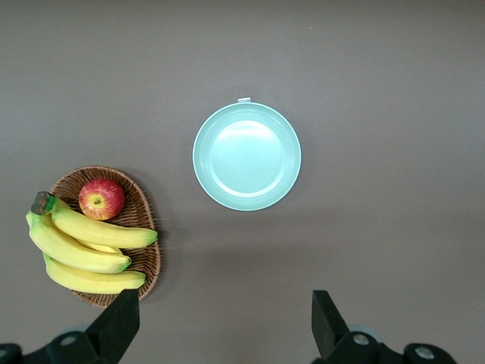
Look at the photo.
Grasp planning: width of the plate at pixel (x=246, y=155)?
19.6 centimetres.
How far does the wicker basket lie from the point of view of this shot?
56.1 centimetres.
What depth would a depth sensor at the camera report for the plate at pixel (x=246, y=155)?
54.9 centimetres.
